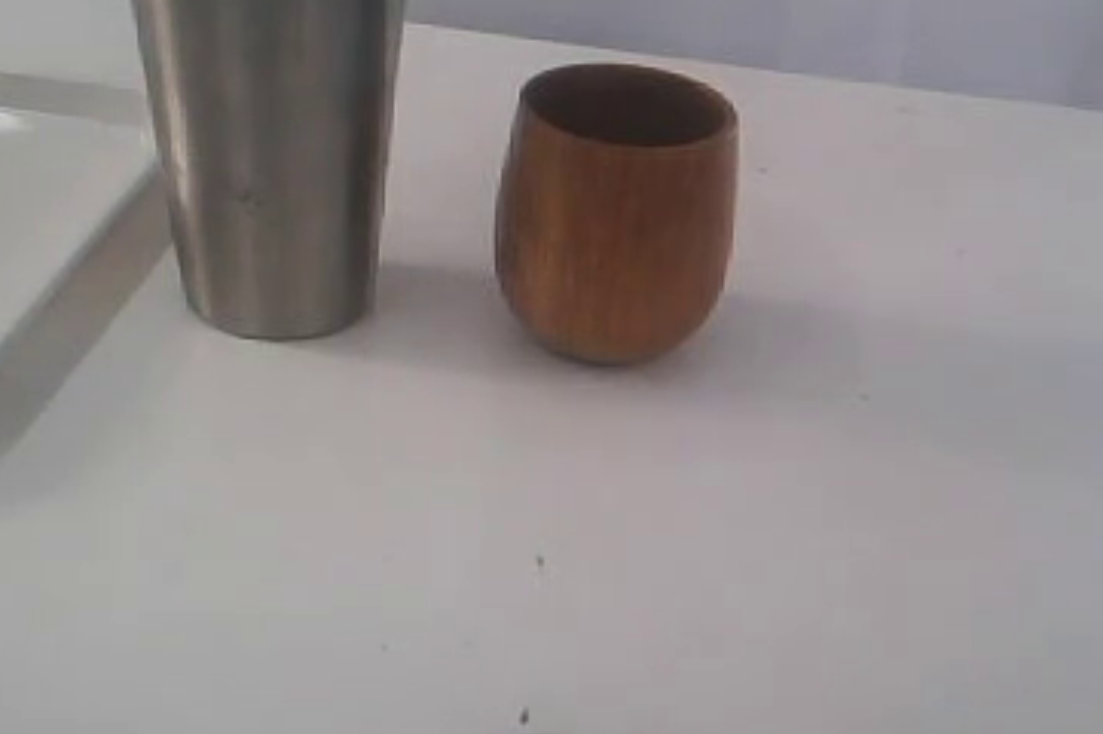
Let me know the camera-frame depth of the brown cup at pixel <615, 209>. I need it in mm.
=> around 446 mm
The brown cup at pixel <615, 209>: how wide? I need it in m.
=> around 0.074 m
